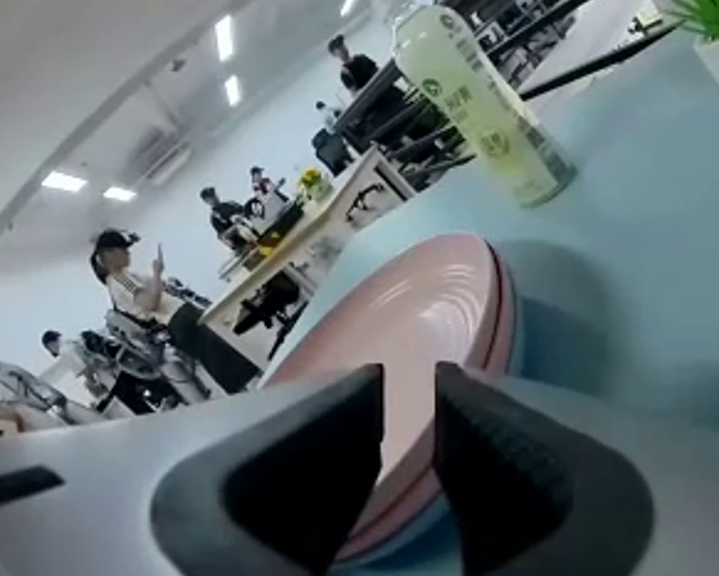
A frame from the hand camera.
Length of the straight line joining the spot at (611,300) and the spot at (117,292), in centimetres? 239.6 cm
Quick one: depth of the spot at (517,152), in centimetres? 26.0 cm
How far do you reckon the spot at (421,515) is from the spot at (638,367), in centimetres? 11.4 cm
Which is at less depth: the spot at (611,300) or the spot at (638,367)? the spot at (638,367)
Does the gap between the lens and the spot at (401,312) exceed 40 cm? no
